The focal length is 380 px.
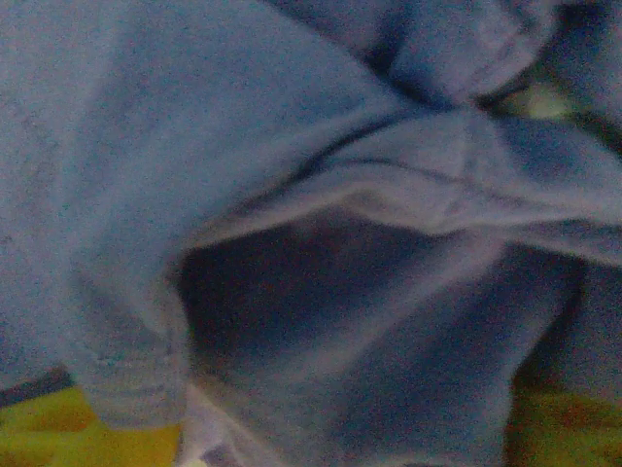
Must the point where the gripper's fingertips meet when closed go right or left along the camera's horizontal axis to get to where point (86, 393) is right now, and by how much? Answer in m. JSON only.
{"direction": "left", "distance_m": 0.040}

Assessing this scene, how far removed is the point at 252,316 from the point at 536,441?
0.052 m

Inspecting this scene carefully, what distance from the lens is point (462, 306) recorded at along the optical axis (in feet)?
0.238

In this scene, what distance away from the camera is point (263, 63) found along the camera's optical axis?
6.0cm

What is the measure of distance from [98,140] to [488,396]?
8.2 cm

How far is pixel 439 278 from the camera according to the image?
0.070m

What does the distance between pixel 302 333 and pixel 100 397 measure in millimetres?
36

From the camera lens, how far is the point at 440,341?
7.3 cm

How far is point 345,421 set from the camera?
2.81 inches

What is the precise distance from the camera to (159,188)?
2.30 inches

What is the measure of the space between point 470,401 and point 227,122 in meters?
0.065

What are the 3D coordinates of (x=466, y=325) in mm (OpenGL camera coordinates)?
(30, -17, -73)

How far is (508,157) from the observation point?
0.202 feet

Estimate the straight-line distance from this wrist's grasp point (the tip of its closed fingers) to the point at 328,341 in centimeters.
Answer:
2.9

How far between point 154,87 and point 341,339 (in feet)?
0.177

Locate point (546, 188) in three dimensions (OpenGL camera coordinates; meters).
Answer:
(0.038, 0.008, -0.061)

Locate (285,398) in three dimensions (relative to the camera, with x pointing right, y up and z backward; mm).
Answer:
(-5, -30, -70)

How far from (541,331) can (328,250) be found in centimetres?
4.4

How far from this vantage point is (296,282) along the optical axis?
0.070 meters

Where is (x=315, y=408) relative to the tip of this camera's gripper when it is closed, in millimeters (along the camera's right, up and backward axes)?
(-1, 3, 23)

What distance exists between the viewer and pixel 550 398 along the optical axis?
6.9 centimetres
